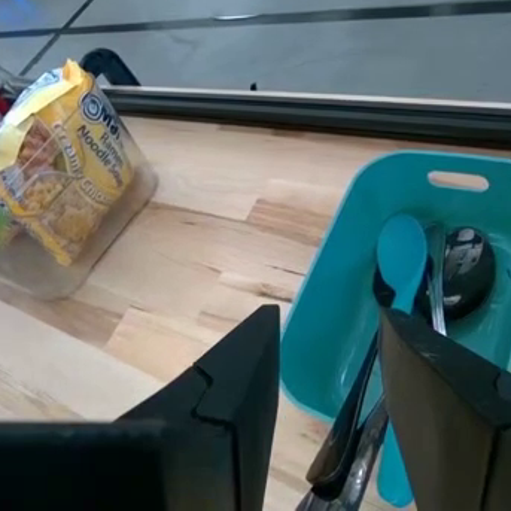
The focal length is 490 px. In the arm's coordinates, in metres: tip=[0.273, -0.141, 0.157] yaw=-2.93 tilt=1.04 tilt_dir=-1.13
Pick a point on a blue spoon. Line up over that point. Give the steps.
Blue spoon: at (402, 248)
Spot straight below the gripper: (434, 477)
Offset right in the image ≈ 0.005 m (as if seen from straight overhead; perspective puts the point's pixel left of the landing spot)
Offset up in the image ≈ 0.121 m
Image right, in the arm's axes = (cos(yaw), sin(yaw)) = (cos(-2.93), sin(-2.93)) = (-0.978, -0.210)
Image up, in the arm's axes = (-sin(yaw), cos(yaw)) = (0.210, -0.978)
Move = offset right × image right + offset up × image up = 0.005 × (-0.978, -0.210) + 0.121 × (0.210, -0.978) = (0.021, -0.119) m
Goal = tip + move = (0.273, -0.141) + (0.021, -0.119) = (0.294, -0.260) m
Length of the move = √(0.021² + (-0.119)²) = 0.121 m
Already lined up (within 0.02 m)? 0.121 ≥ 0.02, so no
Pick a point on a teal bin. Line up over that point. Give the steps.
Teal bin: at (413, 182)
Spot straight below the gripper: (434, 477)
Offset right in the image ≈ 0.019 m (as if seen from straight overhead; perspective puts the point's pixel left of the landing spot)
Offset up in the image ≈ 0.152 m
Image right, in the arm's axes = (cos(yaw), sin(yaw)) = (cos(-2.93), sin(-2.93)) = (-0.978, -0.210)
Image up, in the arm's axes = (-sin(yaw), cos(yaw)) = (0.210, -0.978)
Move = offset right × image right + offset up × image up = 0.019 × (-0.978, -0.210) + 0.152 × (0.210, -0.978) = (0.013, -0.153) m
Goal = tip + move = (0.273, -0.141) + (0.013, -0.153) = (0.286, -0.294) m
Length of the move = √(0.013² + (-0.153)²) = 0.154 m
Already lined up (within 0.02 m)? 0.154 ≥ 0.02, so no
